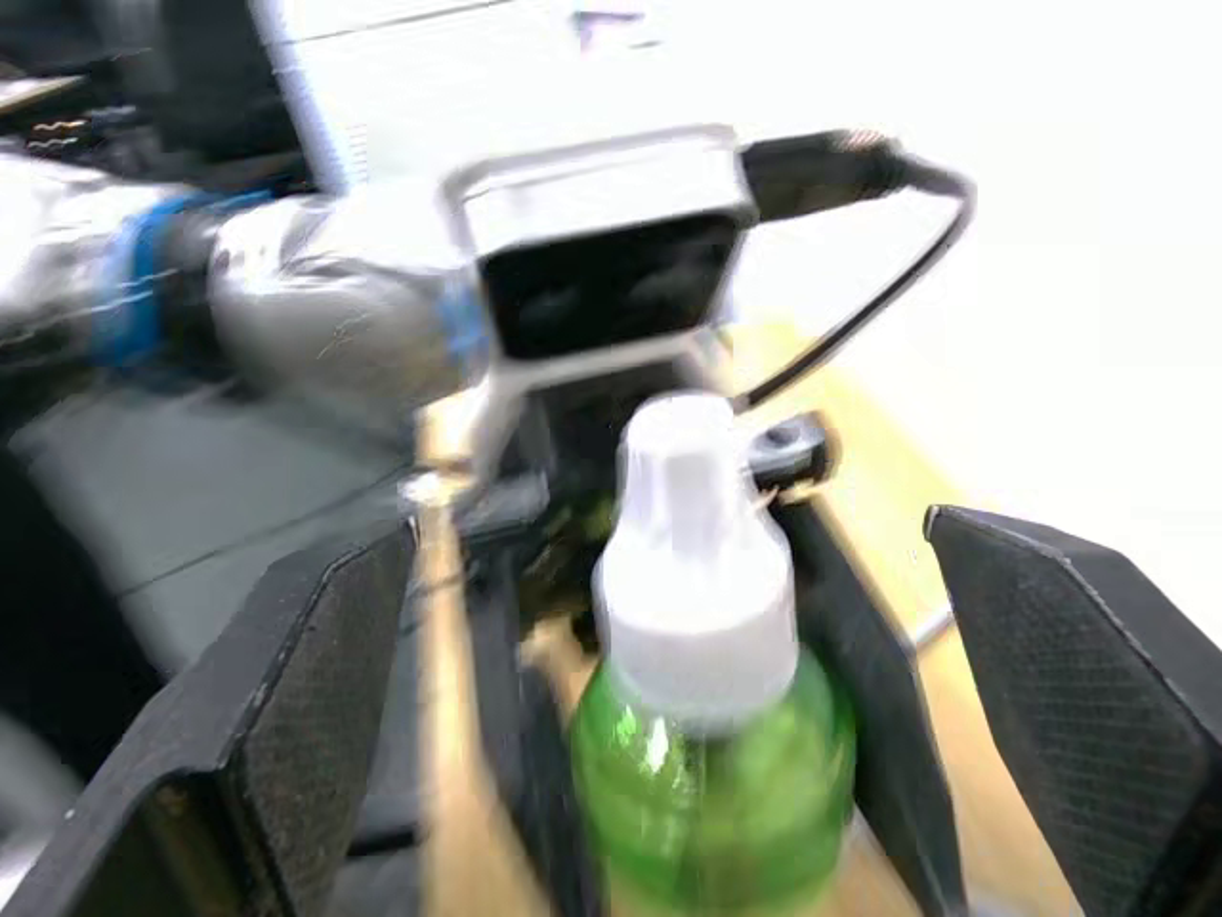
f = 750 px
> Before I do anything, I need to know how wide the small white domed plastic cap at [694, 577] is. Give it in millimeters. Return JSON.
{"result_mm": 26}
